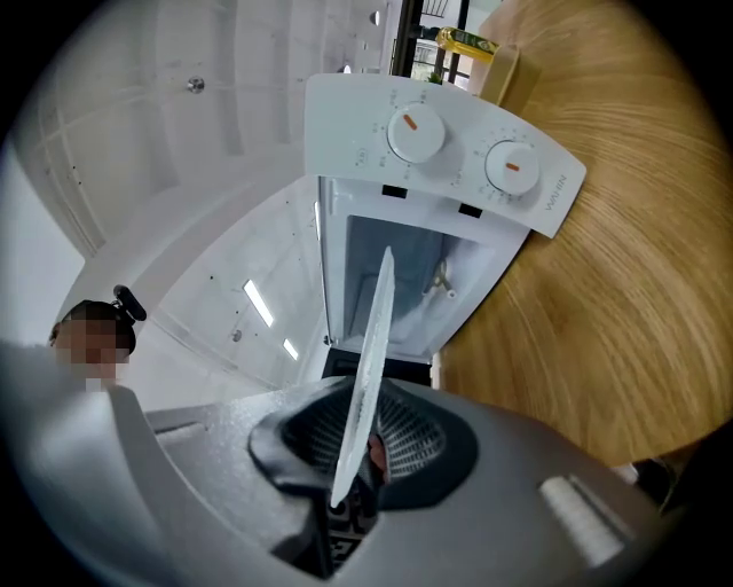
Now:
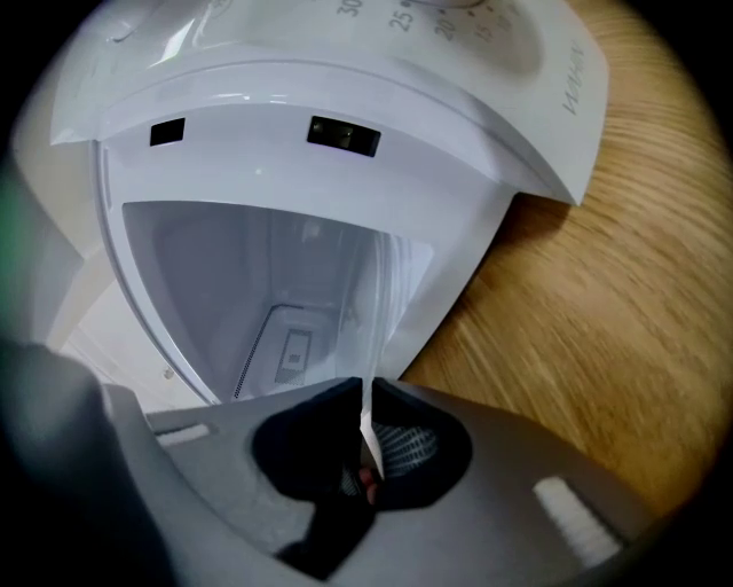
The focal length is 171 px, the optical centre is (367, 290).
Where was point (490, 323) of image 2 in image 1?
[519, 283]
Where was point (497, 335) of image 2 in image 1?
[521, 288]
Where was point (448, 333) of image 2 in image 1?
[499, 289]
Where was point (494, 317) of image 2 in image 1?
[520, 279]
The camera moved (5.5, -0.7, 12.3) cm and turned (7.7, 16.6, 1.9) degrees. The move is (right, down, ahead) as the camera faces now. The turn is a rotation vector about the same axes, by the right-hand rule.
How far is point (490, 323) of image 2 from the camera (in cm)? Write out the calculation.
Match in image 1: (519, 283)
Lens distortion: too large to triangulate
Depth ≈ 8.2 cm
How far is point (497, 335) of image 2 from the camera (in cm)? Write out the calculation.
Match in image 1: (521, 288)
Lens distortion: too large to triangulate
Depth ≈ 7.6 cm
